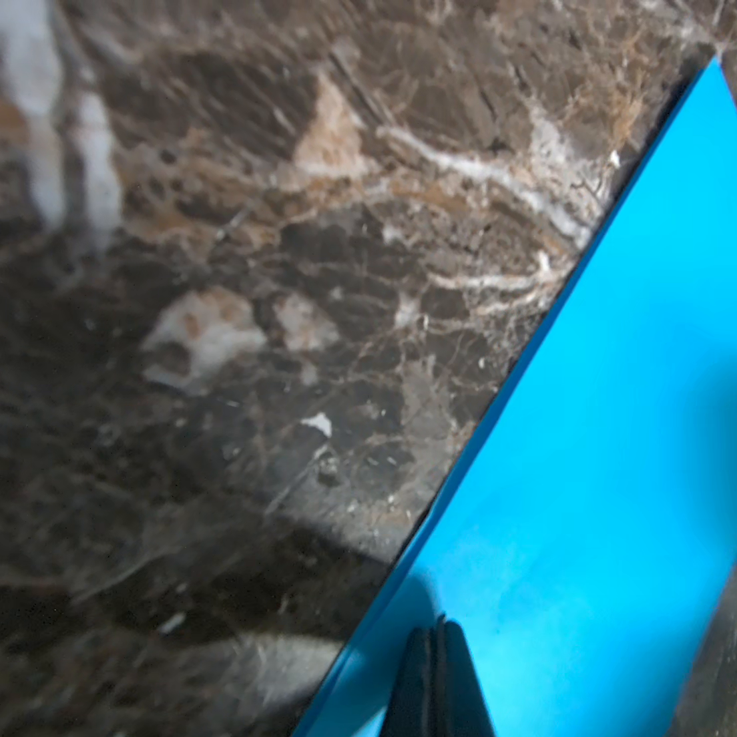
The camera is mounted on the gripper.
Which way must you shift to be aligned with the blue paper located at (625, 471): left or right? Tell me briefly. Right, I think.
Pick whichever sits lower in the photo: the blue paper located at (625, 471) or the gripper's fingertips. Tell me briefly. The gripper's fingertips are lower in the photo.
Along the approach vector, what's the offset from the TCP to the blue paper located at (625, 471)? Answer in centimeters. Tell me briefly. Roughly 4.4 centimeters.
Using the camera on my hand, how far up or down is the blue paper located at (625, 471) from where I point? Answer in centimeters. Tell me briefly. Offset is 0.9 centimeters up.
